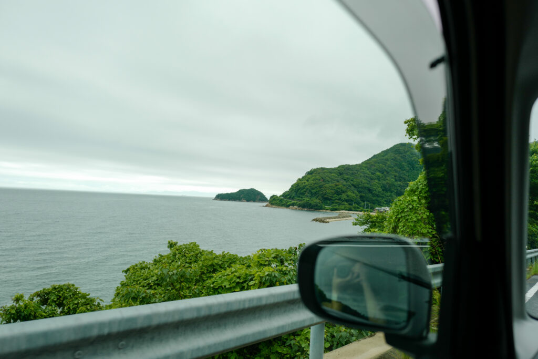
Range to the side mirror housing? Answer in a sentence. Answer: It's roughly 66.7 cm from the lens.
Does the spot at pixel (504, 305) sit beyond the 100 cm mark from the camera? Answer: no
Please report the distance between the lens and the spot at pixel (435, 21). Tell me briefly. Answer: Roughly 60.5 cm from the viewpoint.
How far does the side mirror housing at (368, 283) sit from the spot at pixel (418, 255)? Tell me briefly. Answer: 9.5 cm
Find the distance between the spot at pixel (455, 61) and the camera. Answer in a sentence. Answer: It's about 58.6 cm away.
